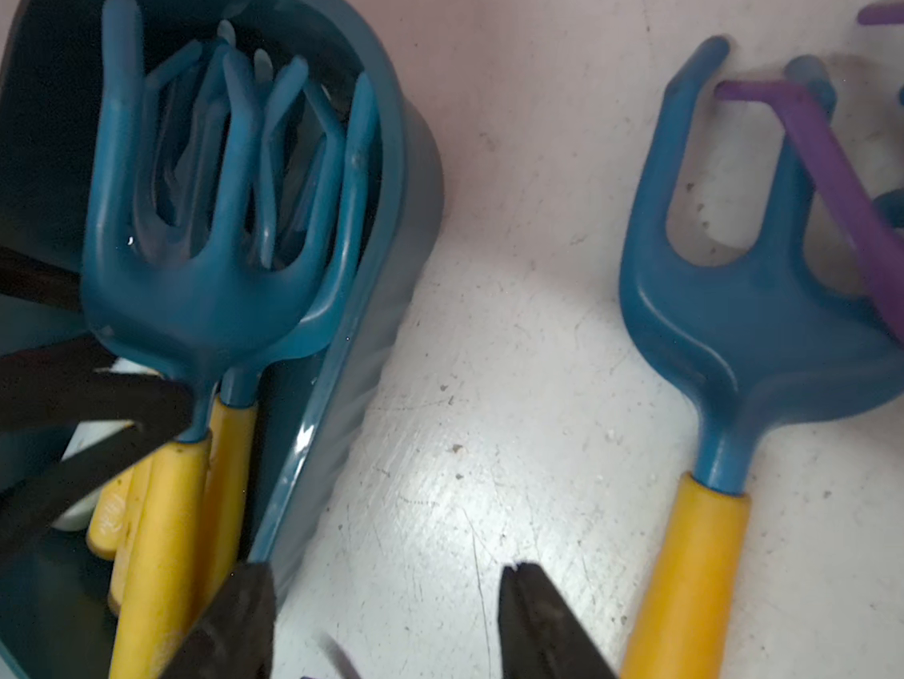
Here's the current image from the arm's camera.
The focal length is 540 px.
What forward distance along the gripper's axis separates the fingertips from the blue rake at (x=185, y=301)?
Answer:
~0.087 meters
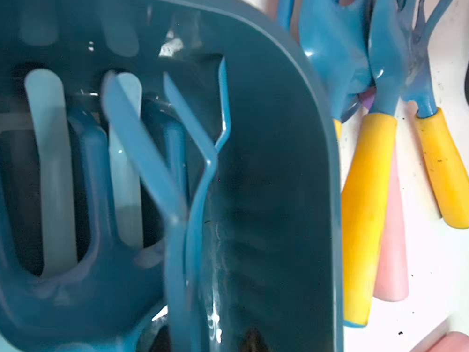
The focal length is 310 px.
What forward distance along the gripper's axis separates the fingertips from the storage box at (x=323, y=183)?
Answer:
~0.032 meters
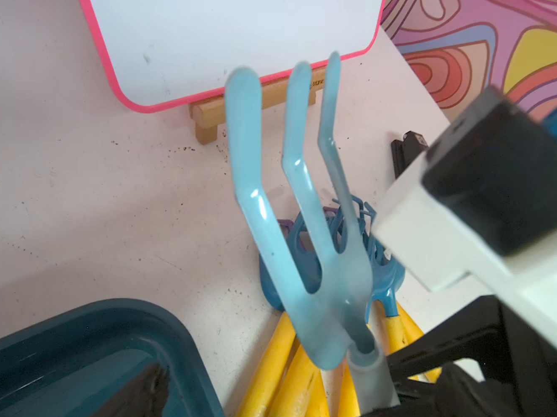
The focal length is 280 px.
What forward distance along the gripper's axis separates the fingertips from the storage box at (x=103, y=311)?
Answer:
~0.067 meters
